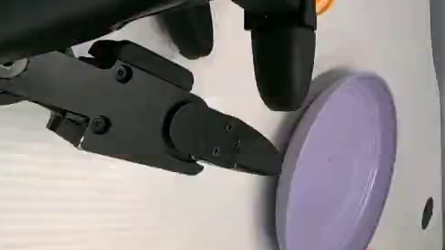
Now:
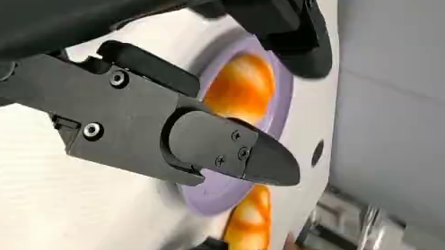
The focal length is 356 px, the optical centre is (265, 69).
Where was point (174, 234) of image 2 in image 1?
out of view
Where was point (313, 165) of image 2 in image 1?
[424, 227]
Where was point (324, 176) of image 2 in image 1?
[438, 241]
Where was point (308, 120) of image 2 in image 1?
[413, 174]
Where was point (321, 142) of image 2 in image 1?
[430, 200]
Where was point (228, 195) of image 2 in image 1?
out of view
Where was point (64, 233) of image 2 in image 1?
out of view
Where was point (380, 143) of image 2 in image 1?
out of view
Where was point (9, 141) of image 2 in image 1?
[105, 202]
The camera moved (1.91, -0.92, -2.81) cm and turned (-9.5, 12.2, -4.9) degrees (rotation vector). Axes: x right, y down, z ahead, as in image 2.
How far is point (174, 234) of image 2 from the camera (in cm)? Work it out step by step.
In image 1: out of view, so can't triangulate
Depth by eye ≈ 35.3 cm
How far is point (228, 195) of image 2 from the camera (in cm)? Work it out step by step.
In image 1: out of view, so can't triangulate
Depth by eye ≈ 40.5 cm
